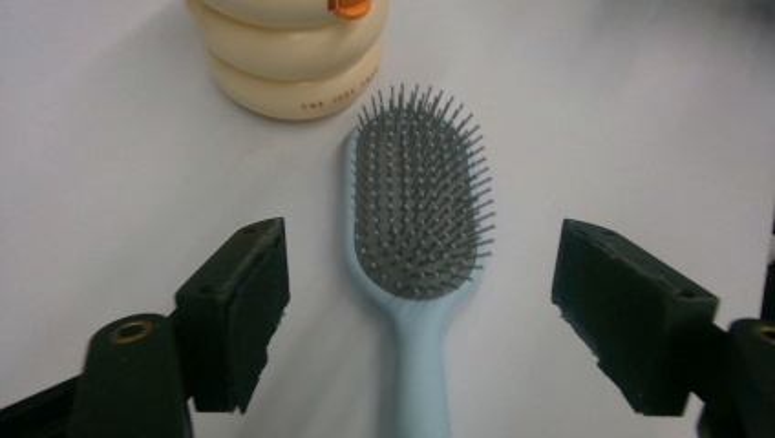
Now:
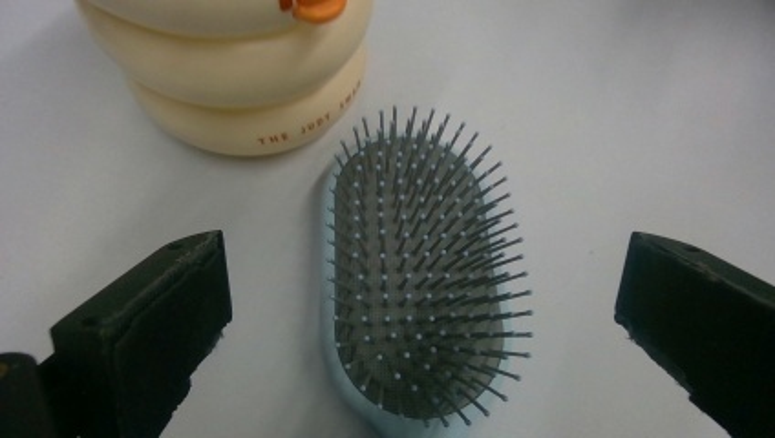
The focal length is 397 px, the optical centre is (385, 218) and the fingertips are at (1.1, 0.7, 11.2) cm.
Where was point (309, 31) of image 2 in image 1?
[344, 25]
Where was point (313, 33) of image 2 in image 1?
[347, 27]
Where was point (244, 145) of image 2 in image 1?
[290, 109]
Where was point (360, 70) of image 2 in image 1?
[378, 56]
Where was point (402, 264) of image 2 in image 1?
[404, 199]
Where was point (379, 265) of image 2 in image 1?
[387, 201]
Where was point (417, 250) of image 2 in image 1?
[415, 192]
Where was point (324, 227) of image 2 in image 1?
[347, 174]
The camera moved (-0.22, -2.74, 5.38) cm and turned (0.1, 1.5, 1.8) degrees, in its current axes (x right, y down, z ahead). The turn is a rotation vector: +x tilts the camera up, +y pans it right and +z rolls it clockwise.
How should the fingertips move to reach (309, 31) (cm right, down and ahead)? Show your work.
Same point in image 1: (344, 25)
Lens distortion: small
With the camera's turn undone = (344, 25) rotated by (-0.1, -1.5, -1.8) degrees = (327, 27)
Parallax in x = 327 - 309 = 18 px
Pixels from centre = 327 - 385 = -58 px
Depth = (focal length * move right - pixels from centre * move ahead) / parallax = (397 * (-0.22) - (-58) * 5.38) / 18 = (-87.34 - (-312.04)) / 18 = 224.7 / 18 = 12.5 cm
Right of the camera = (x - centre x) * depth / focal length = (309 - 385) * 12.5 / 397 = -2.4 cm
Down from the camera = (y - centre y) * depth / focal length = (31 - 218) * 12.5 / 397 = -5.9 cm
Offset = (right, down, depth) - fingertips = (-2.4, -5.9, 12.5) - (1.1, 0.7, 11.2) = (-3.5, -6.6, 1.3) cm
Between the fingers? no
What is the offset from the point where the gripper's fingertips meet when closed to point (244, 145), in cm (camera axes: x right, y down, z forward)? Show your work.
Same point in image 1: (290, 109)
Lens distortion: small
With the camera's turn undone = (290, 109) rotated by (-0.1, -1.5, -1.8) degrees = (276, 112)
Parallax in y = 112 - 145 = -33 px
Pixels from centre = 112 - 218 = -106 px
Depth = (focal length * move down - pixels from centre * move ahead) / parallax = (397 * (-2.74) - (-106) * 5.38) / (-33) = (-1087.78 - (-570.28)) / (-33) = -517.5 / (-33) = 15.7 cm
Right of the camera = (x - centre x) * depth / focal length = (244 - 385) * 15.7 / 397 = -5.6 cm
Down from the camera = (y - centre y) * depth / focal length = (145 - 218) * 15.7 / 397 = -2.9 cm
Offset = (right, down, depth) - fingertips = (-5.6, -2.9, 15.7) - (1.1, 0.7, 11.2) = (-6.7, -3.6, 4.5) cm
Between the fingers? no
